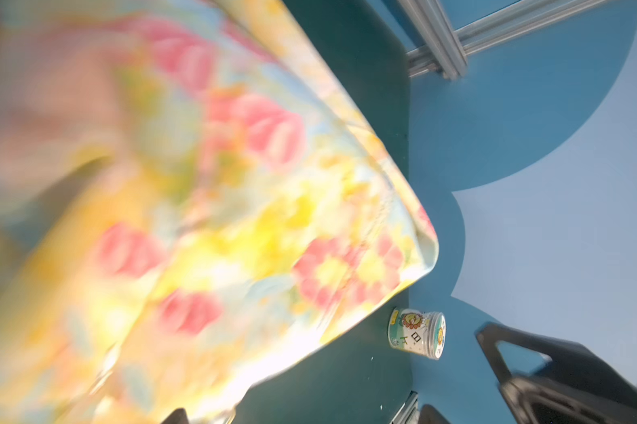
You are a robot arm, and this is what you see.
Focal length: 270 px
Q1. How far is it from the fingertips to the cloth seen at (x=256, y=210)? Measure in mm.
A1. Around 88 mm

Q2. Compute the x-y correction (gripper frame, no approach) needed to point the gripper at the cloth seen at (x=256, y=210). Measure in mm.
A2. Left by 26 mm, up by 39 mm

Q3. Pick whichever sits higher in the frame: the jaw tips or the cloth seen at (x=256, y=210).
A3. The cloth seen at (x=256, y=210)

